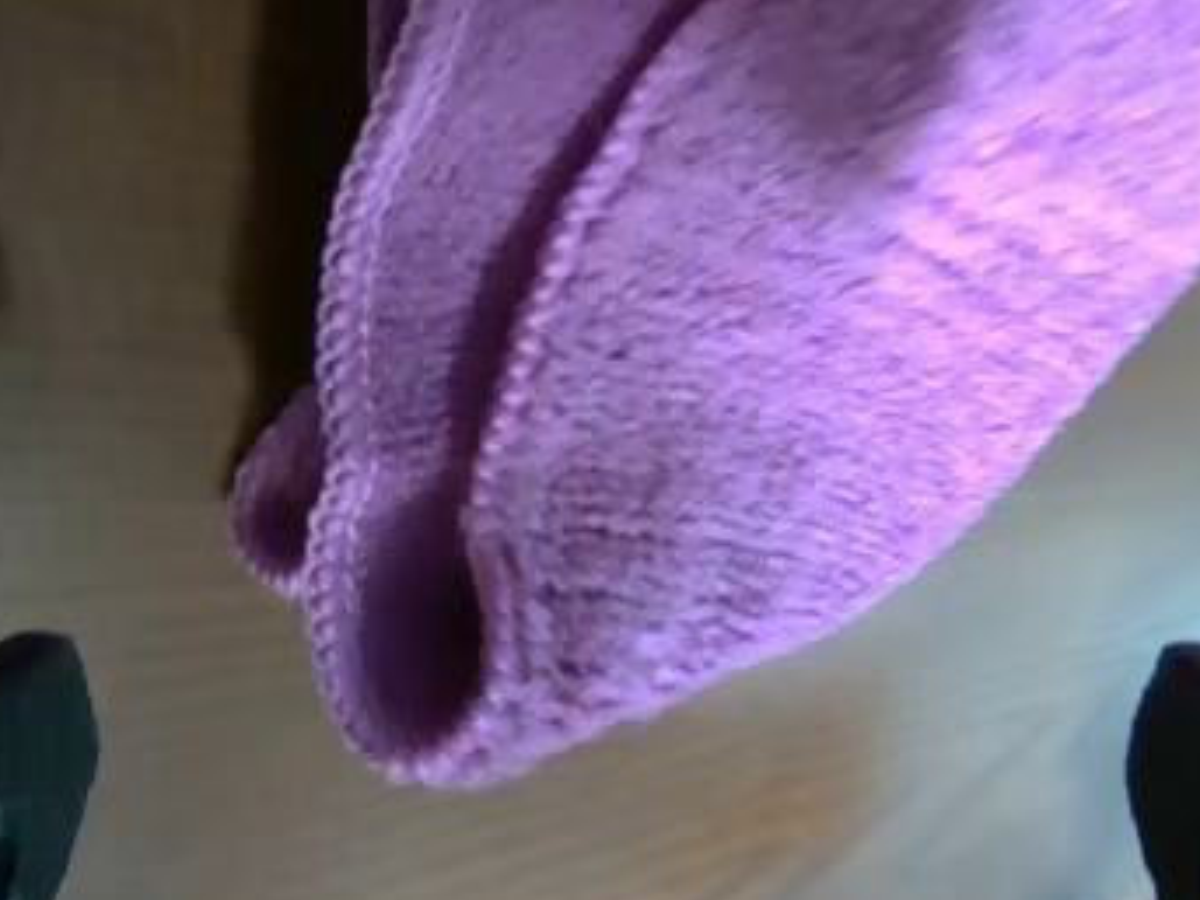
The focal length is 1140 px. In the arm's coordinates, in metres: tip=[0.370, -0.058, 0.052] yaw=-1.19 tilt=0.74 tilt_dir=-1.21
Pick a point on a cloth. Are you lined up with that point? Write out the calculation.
Cloth: pixel (858, 15)
Where the gripper would land if lowered vertically: (391, 527)
Error right in the image ≈ 0.040 m
Error up in the image ≈ 0.050 m
Image right, in the arm's axes = (cos(yaw), sin(yaw)) = (cos(-1.19), sin(-1.19)) = (0.372, -0.928)
Image up, in the arm's axes = (-sin(yaw), cos(yaw)) = (0.928, 0.372)
Move = error right × image right + error up × image up = 0.040 × (0.372, -0.928) + 0.050 × (0.928, 0.372) = (0.061, -0.019) m
Goal = tip + move = (0.370, -0.058) + (0.061, -0.019) = (0.431, -0.077) m
Distance to move = √(0.061² + (-0.019)²) = 0.064 m
Lined up (within 0.02 m)? 0.064 ≥ 0.02, so no
